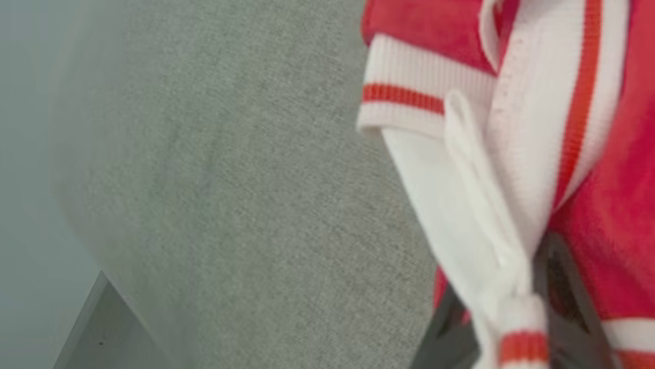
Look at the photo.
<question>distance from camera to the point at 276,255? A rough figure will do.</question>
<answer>0.22 m</answer>
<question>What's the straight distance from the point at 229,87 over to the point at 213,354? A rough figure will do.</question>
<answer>0.11 m</answer>
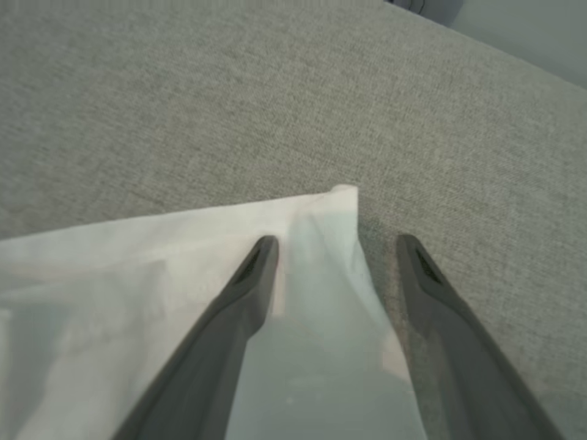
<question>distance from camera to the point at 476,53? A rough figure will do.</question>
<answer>0.13 m</answer>
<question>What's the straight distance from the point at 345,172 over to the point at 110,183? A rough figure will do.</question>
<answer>0.08 m</answer>
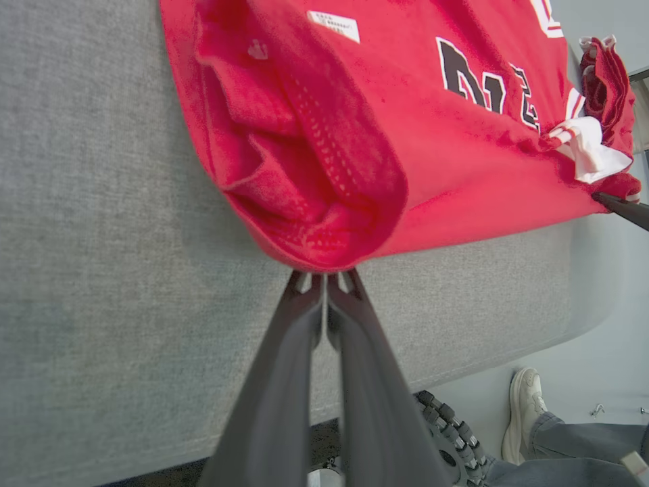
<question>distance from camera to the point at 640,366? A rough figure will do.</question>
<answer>2.05 m</answer>
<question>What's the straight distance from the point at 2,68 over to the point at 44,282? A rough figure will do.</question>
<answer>0.06 m</answer>
